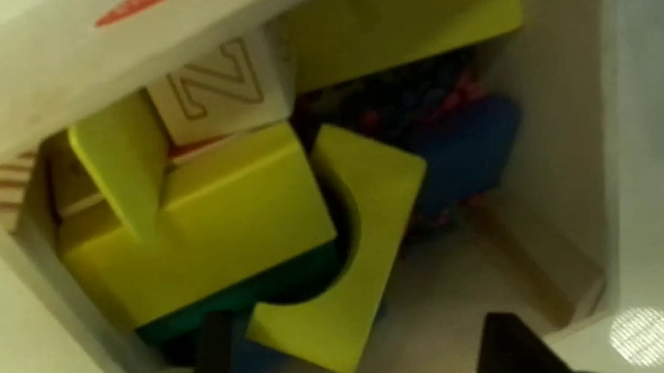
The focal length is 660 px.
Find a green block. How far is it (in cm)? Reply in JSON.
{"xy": [240, 293], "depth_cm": 17.2}
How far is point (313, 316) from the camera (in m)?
0.168
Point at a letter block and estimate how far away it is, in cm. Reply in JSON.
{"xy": [223, 88], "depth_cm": 14.4}
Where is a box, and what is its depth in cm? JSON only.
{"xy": [60, 71], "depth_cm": 12.4}
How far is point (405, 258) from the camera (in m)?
0.222
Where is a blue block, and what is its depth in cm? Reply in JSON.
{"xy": [468, 146], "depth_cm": 18.6}
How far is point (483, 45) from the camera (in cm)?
18.0
